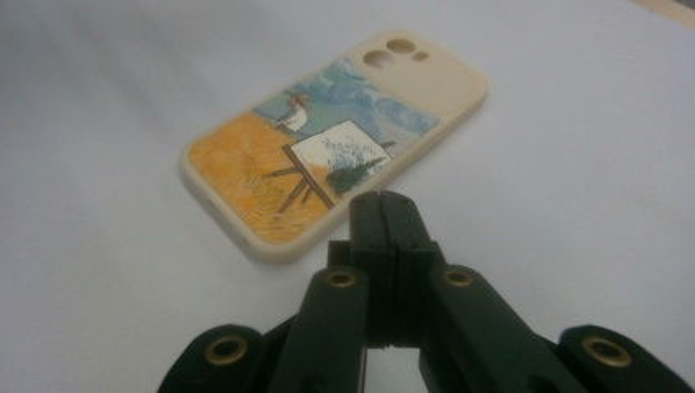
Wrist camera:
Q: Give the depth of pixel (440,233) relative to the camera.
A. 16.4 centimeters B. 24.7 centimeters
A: A
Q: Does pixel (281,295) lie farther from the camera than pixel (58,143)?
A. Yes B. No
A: B
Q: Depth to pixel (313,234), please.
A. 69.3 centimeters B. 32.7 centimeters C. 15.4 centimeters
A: C
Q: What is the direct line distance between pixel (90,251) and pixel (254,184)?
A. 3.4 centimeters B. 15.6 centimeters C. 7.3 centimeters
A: C
